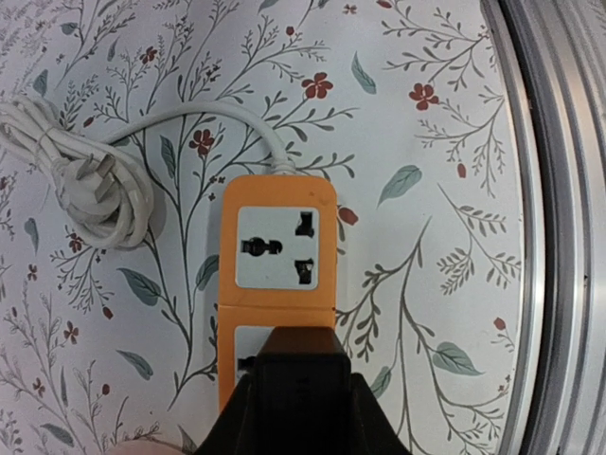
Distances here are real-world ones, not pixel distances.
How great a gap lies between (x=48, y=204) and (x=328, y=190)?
0.624ft

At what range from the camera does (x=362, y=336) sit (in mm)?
153

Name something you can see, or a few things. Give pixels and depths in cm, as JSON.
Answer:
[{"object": "black plug", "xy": [295, 374], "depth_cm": 7.8}, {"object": "orange power strip", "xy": [276, 190], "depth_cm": 13.4}]

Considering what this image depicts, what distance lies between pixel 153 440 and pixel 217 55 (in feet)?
0.793

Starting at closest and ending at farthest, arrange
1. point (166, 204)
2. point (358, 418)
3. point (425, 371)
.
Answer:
point (358, 418), point (425, 371), point (166, 204)

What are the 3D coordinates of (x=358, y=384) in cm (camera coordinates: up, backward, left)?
(-4.6, -8.4, -1.7)

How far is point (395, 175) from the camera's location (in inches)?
6.48

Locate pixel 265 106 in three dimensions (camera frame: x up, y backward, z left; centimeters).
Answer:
(6.6, -17.5, 2.0)

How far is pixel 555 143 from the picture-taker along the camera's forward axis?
16.6cm

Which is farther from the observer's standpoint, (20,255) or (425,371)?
(20,255)

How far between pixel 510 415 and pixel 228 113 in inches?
9.68

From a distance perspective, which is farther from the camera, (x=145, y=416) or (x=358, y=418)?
(x=145, y=416)

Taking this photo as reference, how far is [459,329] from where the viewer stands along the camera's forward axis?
15.0 centimetres

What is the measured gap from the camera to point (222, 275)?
13.0cm

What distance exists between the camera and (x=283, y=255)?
13.0 centimetres

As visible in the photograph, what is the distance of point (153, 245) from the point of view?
0.167m

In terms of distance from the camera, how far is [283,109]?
17.5 cm

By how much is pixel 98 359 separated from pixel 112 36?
0.235 m
